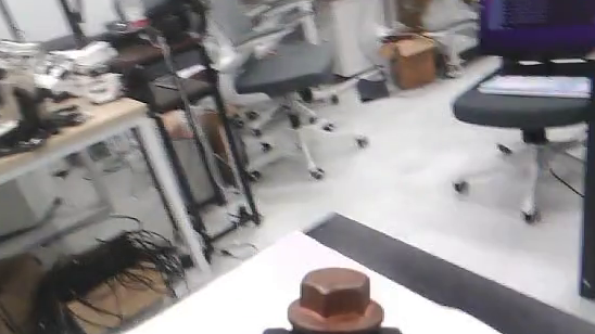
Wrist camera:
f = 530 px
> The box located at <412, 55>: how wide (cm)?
I'd estimate 27.5 centimetres.
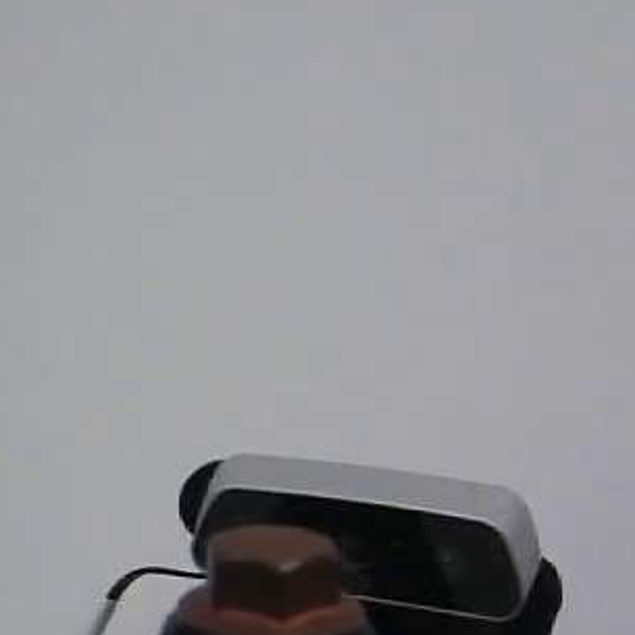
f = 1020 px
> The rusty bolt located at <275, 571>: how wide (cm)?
I'd estimate 1.5 centimetres.
